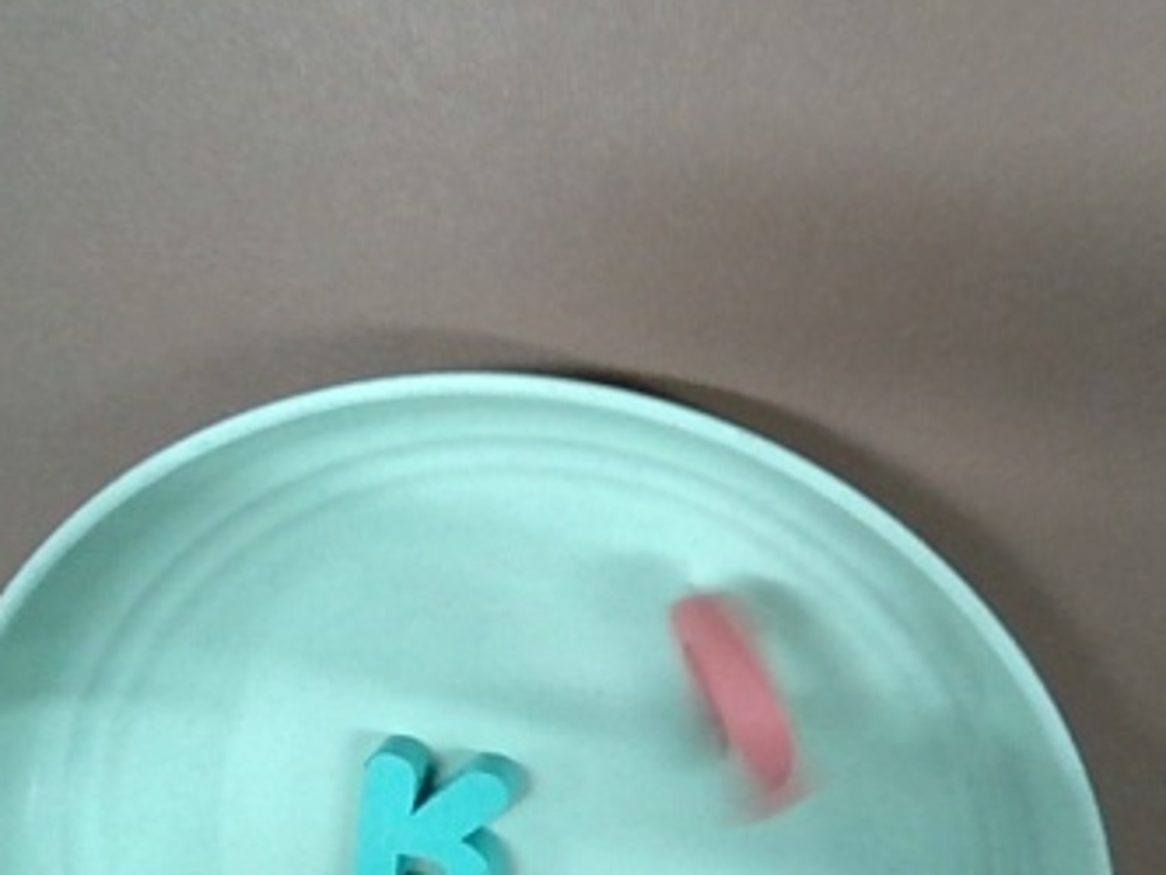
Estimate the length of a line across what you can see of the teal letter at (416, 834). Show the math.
Actual size ≈ 2.4 cm
Endpoints: (360, 823), (497, 851)
Apparent size = √((497 - 360)² + (851 - 823)²) = 140 px
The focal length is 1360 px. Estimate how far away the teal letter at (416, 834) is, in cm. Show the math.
Distance = focal length · actual size / apparent size = 1360 · 2.4 / 140 = 23.3 cm
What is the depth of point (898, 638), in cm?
22.0
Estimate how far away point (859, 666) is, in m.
0.227
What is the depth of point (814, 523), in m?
0.212
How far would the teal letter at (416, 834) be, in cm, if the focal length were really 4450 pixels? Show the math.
Distance = focal length · actual size / apparent size = 4450 · 2.4 / 140 = 76.3 cm
